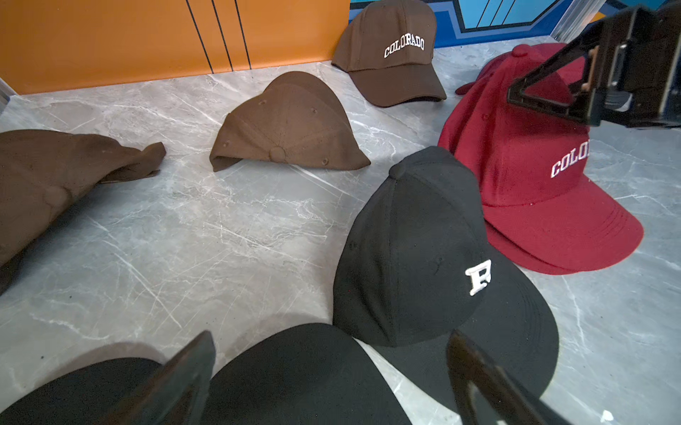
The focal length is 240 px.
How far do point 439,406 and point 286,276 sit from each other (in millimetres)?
182

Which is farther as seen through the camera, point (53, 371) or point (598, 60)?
point (53, 371)

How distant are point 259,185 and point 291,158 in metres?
0.090

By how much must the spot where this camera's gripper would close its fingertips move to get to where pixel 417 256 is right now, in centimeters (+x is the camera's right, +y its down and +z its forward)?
(6.7, -1.5, 9.4)

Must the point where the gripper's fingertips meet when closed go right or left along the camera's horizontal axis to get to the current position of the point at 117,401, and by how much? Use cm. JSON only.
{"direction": "left", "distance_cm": 16.9}

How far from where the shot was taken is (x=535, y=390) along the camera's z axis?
206mm

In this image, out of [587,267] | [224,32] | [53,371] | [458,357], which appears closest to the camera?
[458,357]

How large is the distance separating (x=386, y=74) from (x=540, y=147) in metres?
0.263

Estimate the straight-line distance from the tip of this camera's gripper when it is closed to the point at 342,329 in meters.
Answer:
0.148

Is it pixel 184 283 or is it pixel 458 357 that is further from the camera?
pixel 184 283

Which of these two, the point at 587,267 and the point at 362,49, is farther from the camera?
the point at 362,49

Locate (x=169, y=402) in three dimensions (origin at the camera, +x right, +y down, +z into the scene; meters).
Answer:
(-0.047, 0.053, 0.069)

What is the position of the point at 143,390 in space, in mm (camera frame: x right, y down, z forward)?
(-53, 47, 66)

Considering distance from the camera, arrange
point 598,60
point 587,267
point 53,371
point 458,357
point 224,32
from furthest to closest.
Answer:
point 224,32, point 587,267, point 53,371, point 598,60, point 458,357

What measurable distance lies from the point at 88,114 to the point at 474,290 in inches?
22.46

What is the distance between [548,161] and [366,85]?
0.957 ft

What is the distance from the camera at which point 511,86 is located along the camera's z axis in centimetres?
23.1

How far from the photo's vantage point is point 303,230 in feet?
0.953

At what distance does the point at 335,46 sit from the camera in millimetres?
496

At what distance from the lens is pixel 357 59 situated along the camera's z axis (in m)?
0.445

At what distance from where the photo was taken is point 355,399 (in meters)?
0.193

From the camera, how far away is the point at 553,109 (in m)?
0.199

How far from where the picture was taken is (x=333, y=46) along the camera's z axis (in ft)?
1.624

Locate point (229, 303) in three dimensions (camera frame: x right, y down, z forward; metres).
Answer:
(-0.107, 0.092, 0.246)

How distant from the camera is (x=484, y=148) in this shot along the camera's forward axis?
0.884 feet

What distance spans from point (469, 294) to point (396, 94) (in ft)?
1.013

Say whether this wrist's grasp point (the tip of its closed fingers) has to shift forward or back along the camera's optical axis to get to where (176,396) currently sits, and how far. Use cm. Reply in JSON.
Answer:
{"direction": "back", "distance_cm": 2.3}
